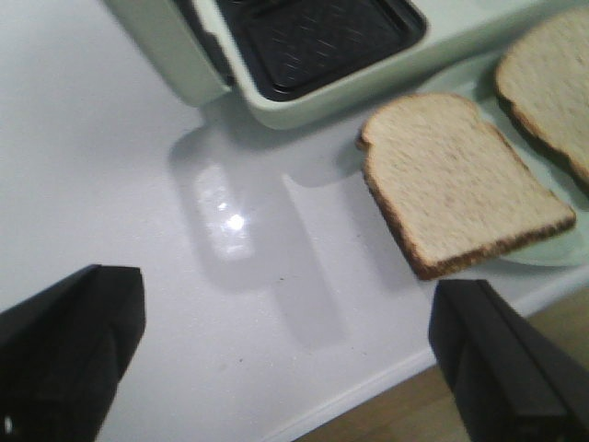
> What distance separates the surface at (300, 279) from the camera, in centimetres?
Roughly 32.1 centimetres from the viewpoint.
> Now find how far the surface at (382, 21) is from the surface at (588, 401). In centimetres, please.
Straight line: 33.5 centimetres.
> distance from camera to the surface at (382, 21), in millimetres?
I'd say 356 millimetres.
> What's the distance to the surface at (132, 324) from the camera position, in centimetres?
It's 9.5 centimetres away.
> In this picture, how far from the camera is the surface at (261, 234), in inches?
Roughly 13.6 inches from the viewpoint.
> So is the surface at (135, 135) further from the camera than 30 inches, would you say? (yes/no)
No.
